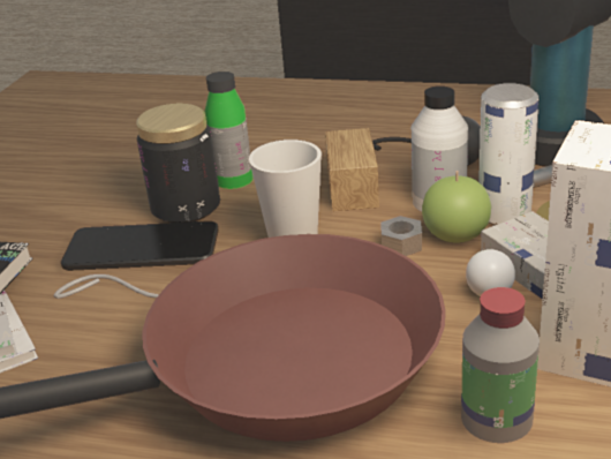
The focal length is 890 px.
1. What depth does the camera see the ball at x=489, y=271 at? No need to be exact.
755 mm
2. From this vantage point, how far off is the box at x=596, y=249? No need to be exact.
618 mm
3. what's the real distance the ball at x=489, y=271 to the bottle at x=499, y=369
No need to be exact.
170 mm
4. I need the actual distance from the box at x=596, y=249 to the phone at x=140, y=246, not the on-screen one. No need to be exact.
456 mm
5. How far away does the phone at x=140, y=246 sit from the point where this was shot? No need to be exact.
887 mm
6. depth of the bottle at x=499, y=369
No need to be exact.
597 mm
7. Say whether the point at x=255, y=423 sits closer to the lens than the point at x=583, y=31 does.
Yes
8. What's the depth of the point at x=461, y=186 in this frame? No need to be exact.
834 mm
